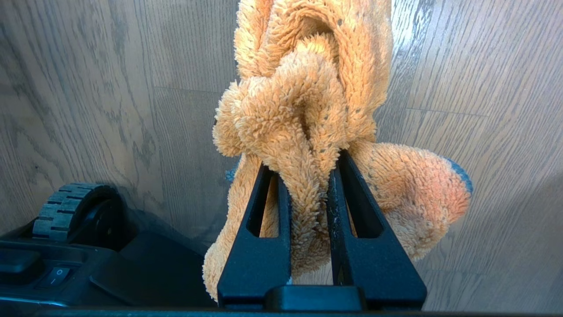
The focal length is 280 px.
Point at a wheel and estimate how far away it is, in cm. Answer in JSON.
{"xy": [71, 203], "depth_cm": 40.9}
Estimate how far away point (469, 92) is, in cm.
41.9
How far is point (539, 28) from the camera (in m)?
0.38
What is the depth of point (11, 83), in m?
0.43
